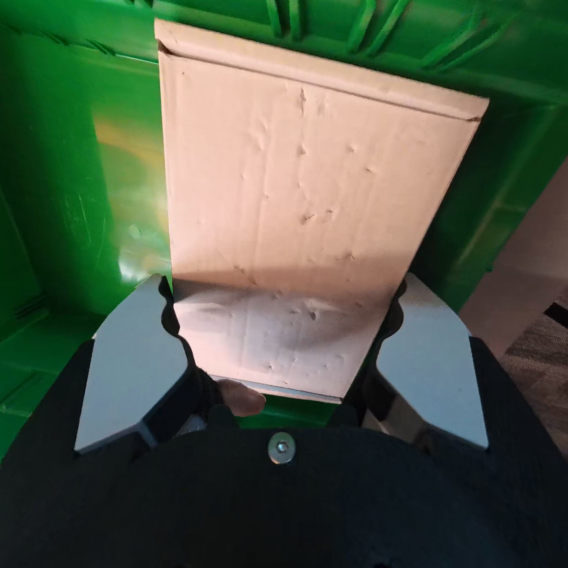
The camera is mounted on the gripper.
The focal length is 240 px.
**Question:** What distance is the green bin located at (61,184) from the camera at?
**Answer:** 15 cm.

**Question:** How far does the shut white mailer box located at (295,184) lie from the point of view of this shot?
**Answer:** 9 cm.

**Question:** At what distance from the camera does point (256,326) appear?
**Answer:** 12 cm.

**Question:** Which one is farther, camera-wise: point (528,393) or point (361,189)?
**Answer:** Point (528,393).

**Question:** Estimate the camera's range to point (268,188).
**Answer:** 9 cm.

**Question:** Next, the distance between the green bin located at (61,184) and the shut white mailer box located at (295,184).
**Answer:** 16 cm.

